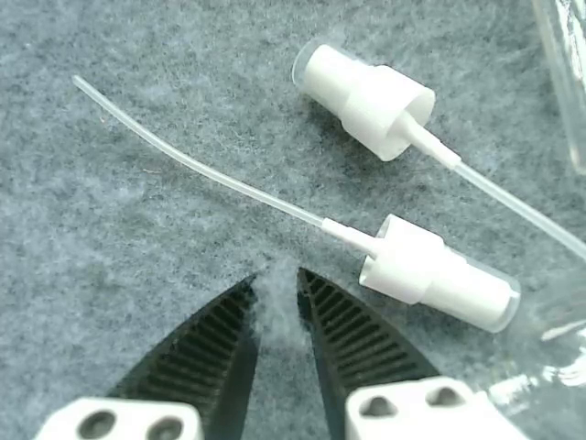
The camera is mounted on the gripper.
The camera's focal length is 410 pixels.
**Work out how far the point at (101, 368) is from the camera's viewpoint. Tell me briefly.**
I'd estimate 5.5 in.

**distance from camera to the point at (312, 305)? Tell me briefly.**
Looks like 4.4 in.

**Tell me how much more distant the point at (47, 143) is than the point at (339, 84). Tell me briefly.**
Approximately 0.9 in.

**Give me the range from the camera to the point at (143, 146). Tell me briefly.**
Depth: 5.7 in.

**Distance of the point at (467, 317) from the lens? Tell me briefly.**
4.8 in from the camera.

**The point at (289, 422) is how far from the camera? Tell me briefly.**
5.3 in or so.

